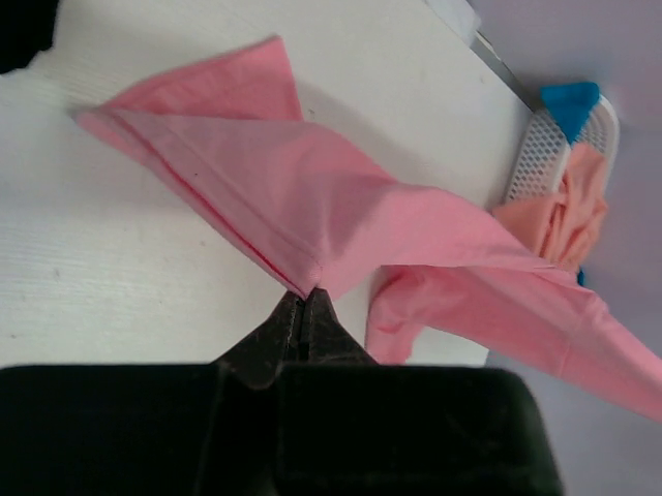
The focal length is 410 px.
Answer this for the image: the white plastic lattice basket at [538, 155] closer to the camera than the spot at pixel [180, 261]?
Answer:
no
